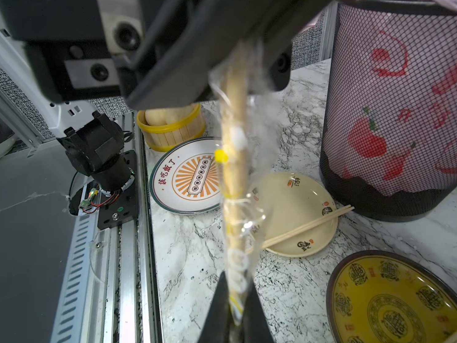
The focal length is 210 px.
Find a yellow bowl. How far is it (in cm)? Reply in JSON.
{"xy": [164, 137], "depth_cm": 49.4}
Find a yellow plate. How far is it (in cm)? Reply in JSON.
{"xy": [394, 310], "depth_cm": 24.7}
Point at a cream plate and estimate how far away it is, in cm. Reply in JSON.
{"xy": [185, 178], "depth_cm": 44.6}
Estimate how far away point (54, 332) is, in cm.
28.1
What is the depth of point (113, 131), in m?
0.378
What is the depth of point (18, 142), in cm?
60.9
